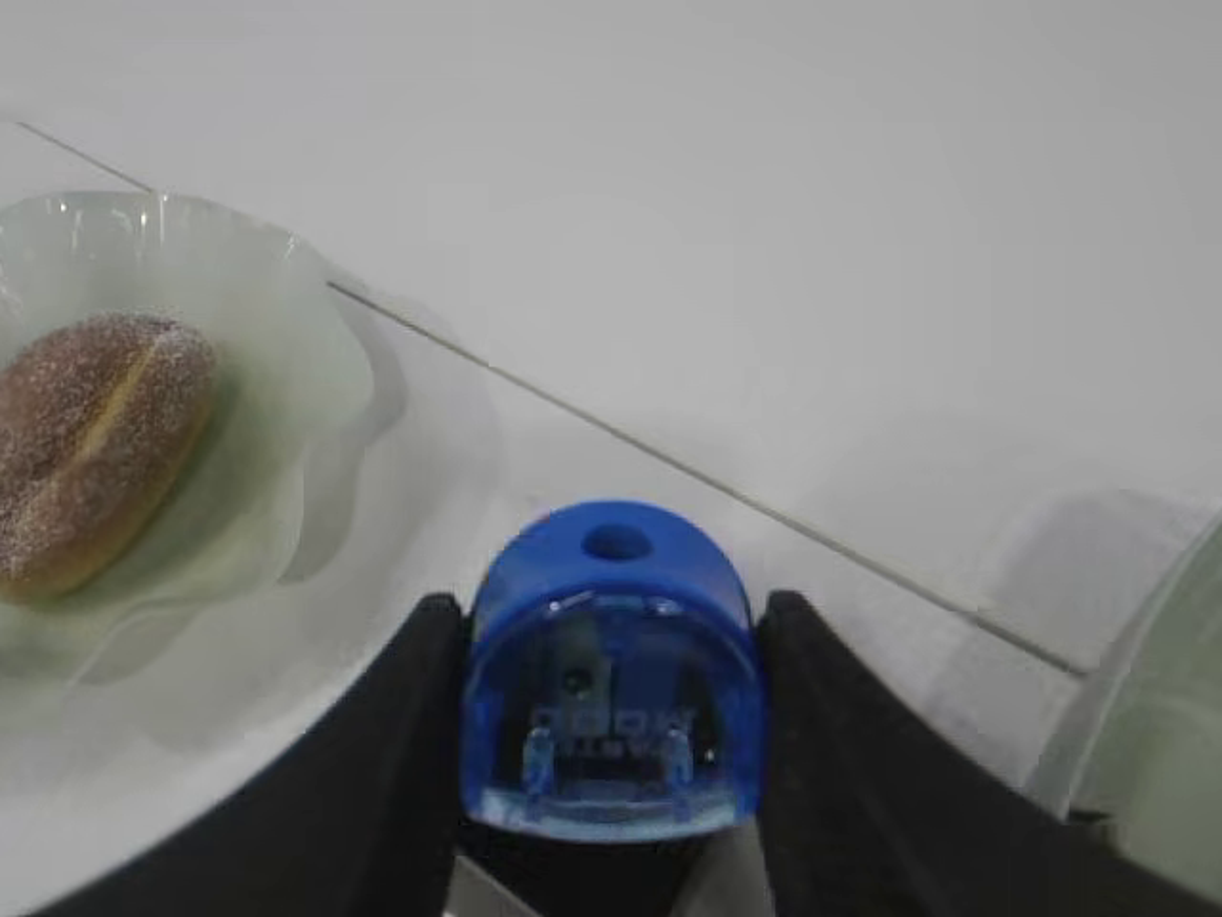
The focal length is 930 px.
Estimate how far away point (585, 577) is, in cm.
10.0
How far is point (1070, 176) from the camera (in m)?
0.491
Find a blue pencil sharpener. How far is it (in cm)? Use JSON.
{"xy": [613, 696], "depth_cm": 10.6}
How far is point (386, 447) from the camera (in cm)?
38.2
